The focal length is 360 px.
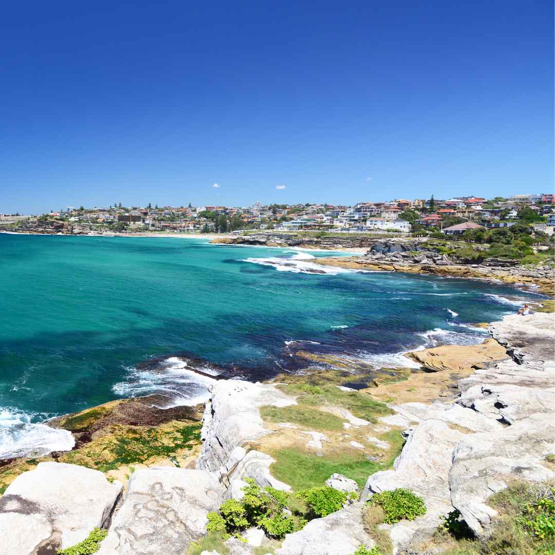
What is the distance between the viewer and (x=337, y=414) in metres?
16.6

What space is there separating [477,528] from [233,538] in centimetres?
576

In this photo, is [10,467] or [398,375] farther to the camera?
[398,375]

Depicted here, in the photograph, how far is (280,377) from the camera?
25.6 m

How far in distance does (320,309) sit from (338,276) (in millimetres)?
28660

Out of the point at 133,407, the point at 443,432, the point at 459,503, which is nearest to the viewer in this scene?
the point at 459,503

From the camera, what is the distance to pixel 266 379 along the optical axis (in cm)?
2531

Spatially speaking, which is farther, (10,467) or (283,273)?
(283,273)

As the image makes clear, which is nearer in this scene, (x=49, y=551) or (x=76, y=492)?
(x=49, y=551)

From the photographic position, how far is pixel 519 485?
789 cm

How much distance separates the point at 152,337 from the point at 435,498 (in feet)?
91.3

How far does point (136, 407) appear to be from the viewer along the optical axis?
20656mm

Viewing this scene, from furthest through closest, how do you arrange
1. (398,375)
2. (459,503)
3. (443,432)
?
1. (398,375)
2. (443,432)
3. (459,503)

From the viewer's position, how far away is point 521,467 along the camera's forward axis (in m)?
8.65

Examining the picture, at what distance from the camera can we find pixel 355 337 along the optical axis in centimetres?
3531

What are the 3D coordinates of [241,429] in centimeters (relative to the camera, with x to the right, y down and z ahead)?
(-142, 602, 1414)

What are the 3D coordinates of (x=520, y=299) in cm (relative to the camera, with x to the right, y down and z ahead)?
(3595, 331, 5284)

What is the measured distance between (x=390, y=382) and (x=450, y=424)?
1152 cm

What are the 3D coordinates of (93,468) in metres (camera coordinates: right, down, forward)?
(-7.83, 8.14, 15.21)

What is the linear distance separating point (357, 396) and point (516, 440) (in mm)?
9443

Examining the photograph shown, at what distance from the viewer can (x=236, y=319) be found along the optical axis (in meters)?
39.5

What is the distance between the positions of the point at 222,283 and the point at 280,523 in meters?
54.0

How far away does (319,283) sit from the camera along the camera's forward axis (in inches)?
2547
